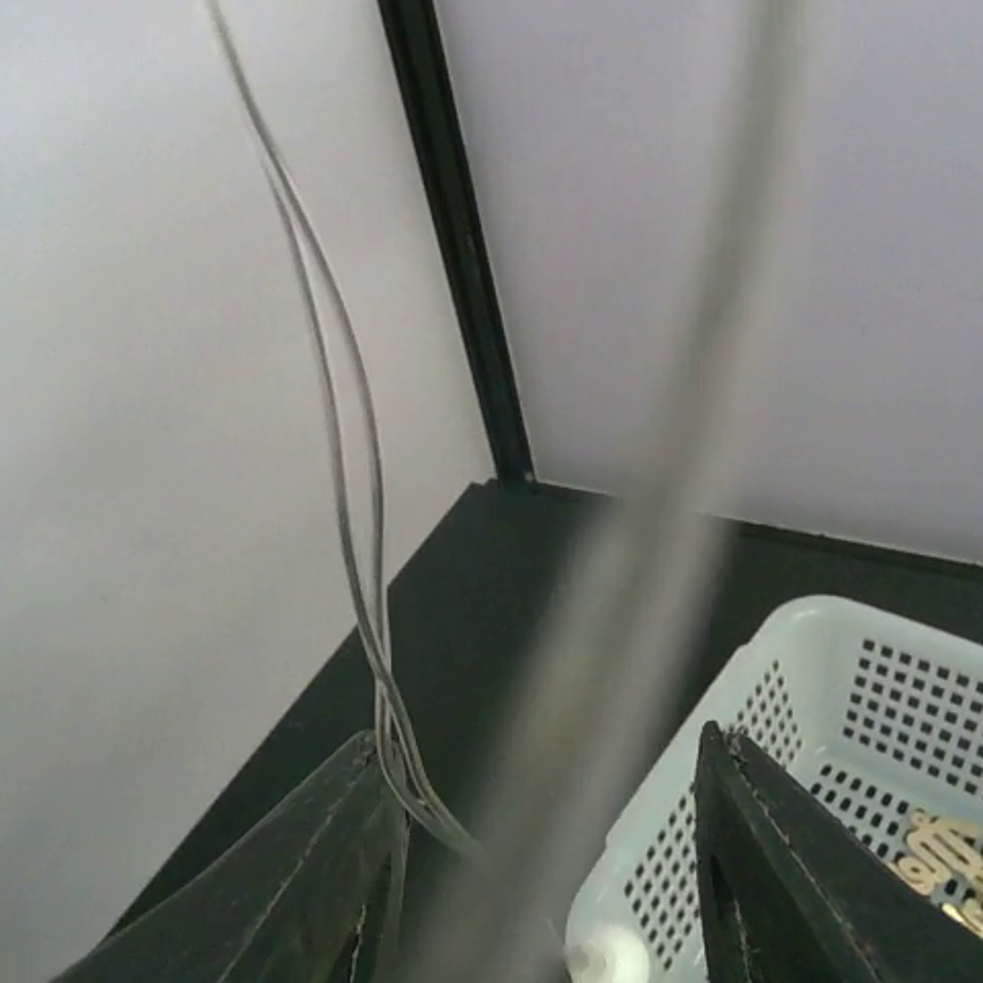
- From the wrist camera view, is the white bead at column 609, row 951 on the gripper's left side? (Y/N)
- N.
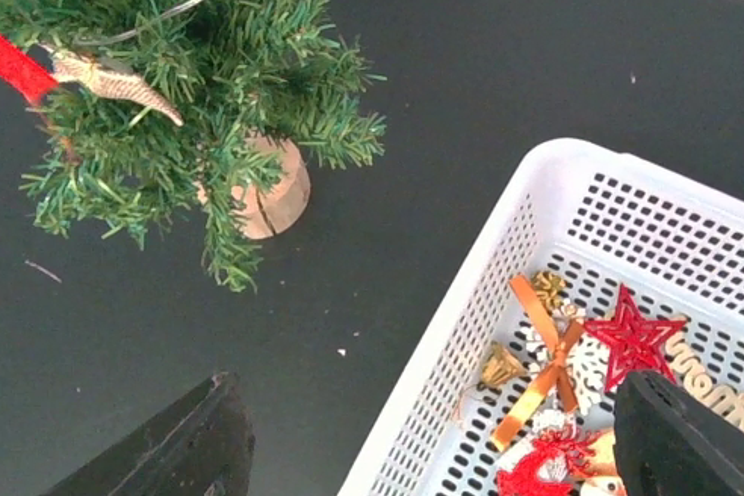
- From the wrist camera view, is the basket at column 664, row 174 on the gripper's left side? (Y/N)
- N.
